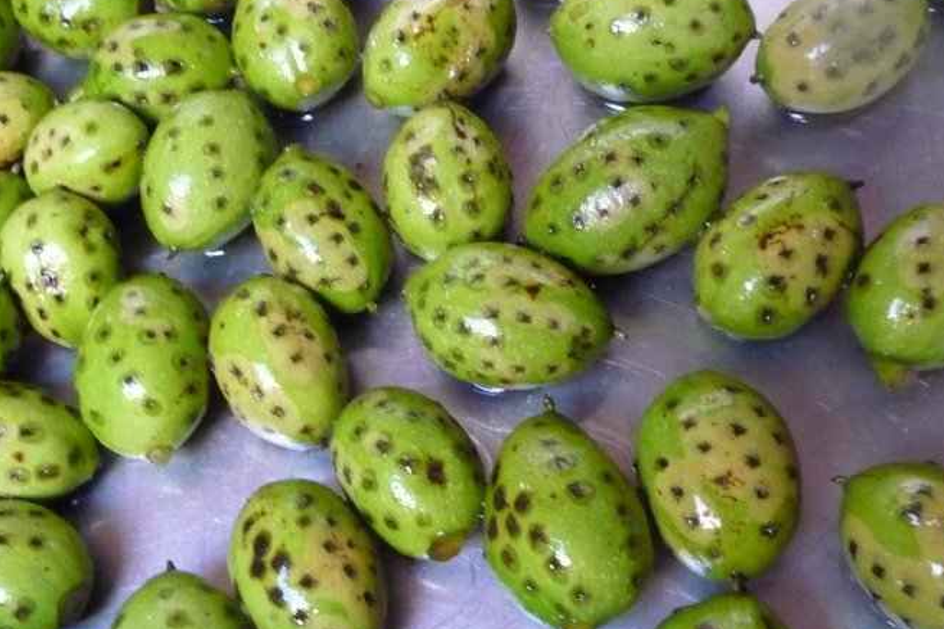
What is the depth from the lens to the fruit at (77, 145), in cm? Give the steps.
Edges: (23, 152), (144, 152)
True span parallel to the image plane ≈ 3.2 cm
Span in the image = 144 − 23 = 121 px
Focal length ≈ 1190 px
Depth = focal length × true span ÷ span in the image = 1190 × 3.2 ÷ 121 = 31.5 cm
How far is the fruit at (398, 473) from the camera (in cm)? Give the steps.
Edges: (409, 389), (410, 558)
True span parallel to the image plane ≈ 4.0 cm
Span in the image = √((410 − 409)² + (558 − 389)²) = 169 px
Depth = focal length × true span ÷ span in the image = 1190 × 4.0 ÷ 169 = 28.2 cm
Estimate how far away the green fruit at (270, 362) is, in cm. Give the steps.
Edges: (279, 277), (279, 445)
True span parallel to the image plane ≈ 4.3 cm
Span in the image = 445 − 277 = 168 px
Depth = focal length × true span ÷ span in the image = 1190 × 4.3 ÷ 168 = 30.5 cm
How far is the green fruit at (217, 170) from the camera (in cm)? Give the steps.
Edges: (209, 91), (209, 251)
True span parallel to the image plane ≈ 4.1 cm
Span in the image = 251 − 91 = 160 px
Depth = focal length × true span ÷ span in the image = 1190 × 4.1 ÷ 160 = 30.5 cm
